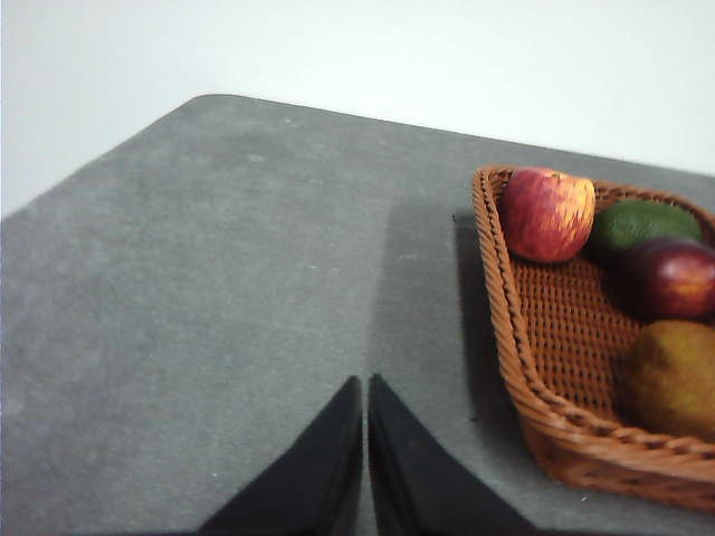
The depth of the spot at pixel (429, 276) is 388 mm.
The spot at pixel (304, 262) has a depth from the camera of 379 mm.
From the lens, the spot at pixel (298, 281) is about 357 mm away.
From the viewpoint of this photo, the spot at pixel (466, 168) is 598 mm away.
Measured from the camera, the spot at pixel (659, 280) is 330 mm away.
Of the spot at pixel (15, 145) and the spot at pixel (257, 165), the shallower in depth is the spot at pixel (257, 165).
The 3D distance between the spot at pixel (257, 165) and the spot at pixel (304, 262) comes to 182 mm.
